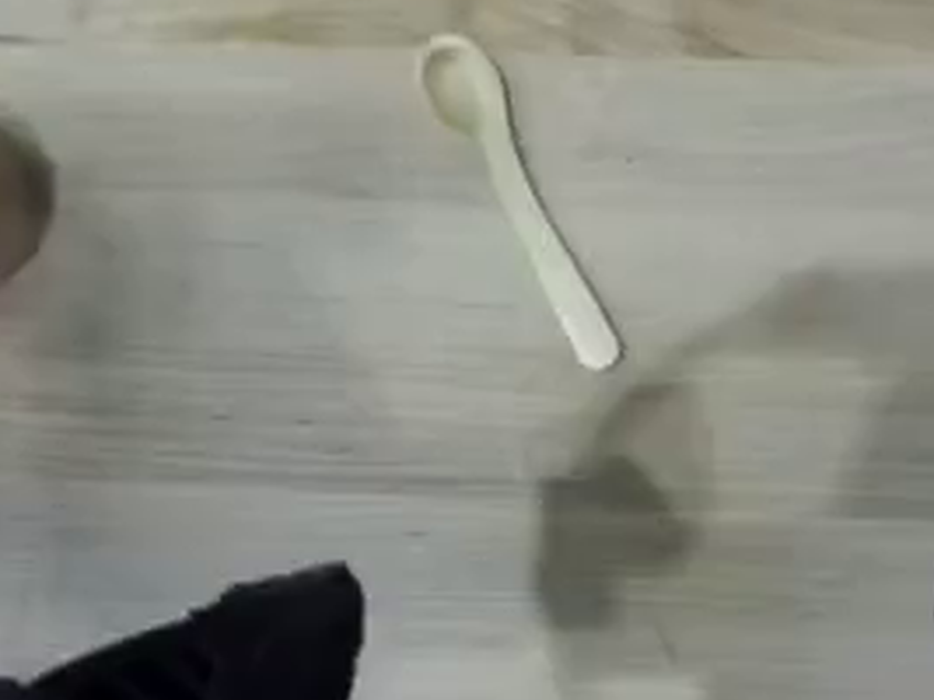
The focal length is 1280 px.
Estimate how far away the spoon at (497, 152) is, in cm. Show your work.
True size ≈ 11.3 cm
Edge pixels: (438, 33), (605, 368)
Apparent size = √((605 − 438)² + (368 − 33)²) = 374 px
Distance from the camera = focal length × true size ÷ apparent size = 1280 × 11.3 ÷ 374 = 38.7 cm
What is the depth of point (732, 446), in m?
0.395
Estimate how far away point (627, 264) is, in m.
0.391
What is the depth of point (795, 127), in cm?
38.5
